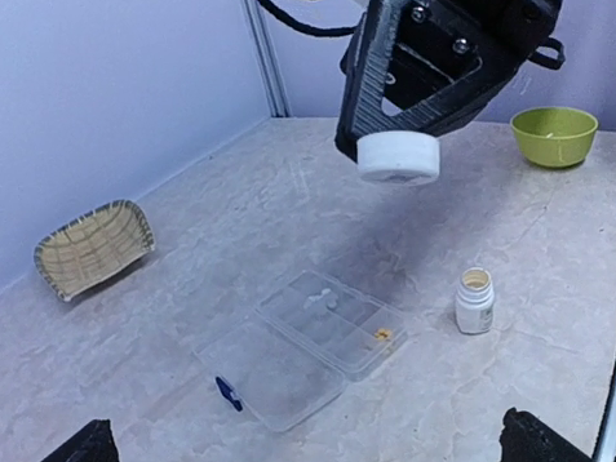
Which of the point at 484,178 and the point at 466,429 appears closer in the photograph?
the point at 466,429

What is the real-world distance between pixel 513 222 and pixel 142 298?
15.73 inches

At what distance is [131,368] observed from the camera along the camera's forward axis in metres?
0.378

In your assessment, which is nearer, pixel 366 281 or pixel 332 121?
pixel 366 281

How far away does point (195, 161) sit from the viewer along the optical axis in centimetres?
86.6

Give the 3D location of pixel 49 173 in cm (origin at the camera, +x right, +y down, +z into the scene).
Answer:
(-40.6, -8.9, 63.6)

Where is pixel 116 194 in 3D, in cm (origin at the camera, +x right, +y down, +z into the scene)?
(-32.9, -6.3, 74.0)

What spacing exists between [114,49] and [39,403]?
0.579 metres

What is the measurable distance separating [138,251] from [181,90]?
41.5 centimetres

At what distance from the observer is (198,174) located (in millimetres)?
760

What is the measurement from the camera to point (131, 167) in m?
0.753

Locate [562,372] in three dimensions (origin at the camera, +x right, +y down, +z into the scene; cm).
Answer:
(17.5, 9.8, 27.0)

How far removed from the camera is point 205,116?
2.840 ft

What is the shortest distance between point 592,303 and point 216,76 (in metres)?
0.780

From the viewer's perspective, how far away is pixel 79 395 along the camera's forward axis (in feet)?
1.174

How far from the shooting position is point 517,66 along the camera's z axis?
16.2 cm

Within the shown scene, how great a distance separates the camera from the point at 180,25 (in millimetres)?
778

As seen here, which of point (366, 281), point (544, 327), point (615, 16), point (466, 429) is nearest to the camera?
point (466, 429)

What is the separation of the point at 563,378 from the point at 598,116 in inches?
21.40

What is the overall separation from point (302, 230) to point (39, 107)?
45.7 centimetres

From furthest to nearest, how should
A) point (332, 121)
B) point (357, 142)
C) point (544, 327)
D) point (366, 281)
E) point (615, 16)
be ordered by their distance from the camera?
point (332, 121)
point (615, 16)
point (366, 281)
point (544, 327)
point (357, 142)

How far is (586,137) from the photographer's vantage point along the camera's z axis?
0.455 meters

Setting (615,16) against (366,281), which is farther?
(615,16)
